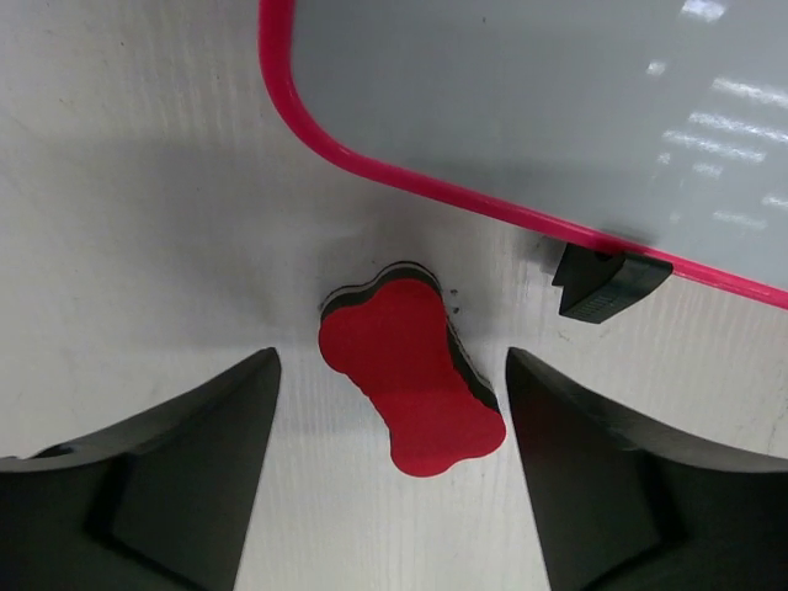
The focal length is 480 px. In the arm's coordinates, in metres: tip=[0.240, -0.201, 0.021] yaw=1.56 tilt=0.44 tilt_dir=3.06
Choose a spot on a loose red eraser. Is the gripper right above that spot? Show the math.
Loose red eraser: at (413, 376)
Going straight down, the gripper lands at: (391, 358)
Error right in the image ≈ 0.006 m
Error up in the image ≈ -0.005 m
Image right, in the arm's axes = (cos(yaw), sin(yaw)) = (cos(1.56), sin(1.56)) = (0.011, 1.000)
Image up, in the arm's axes = (-sin(yaw), cos(yaw)) = (-1.000, 0.011)
Move = error right · image right + error up · image up = 0.006 · (0.011, 1.000) + (-0.005) · (-1.000, 0.011) = (0.005, 0.006) m
New position = tip + move = (0.240, -0.201) + (0.005, 0.006) = (0.245, -0.195) m
Length of the move = √(0.005² + 0.006²) = 0.008 m
Lined up (within 0.02 m)? 0.008 < 0.02, so yes
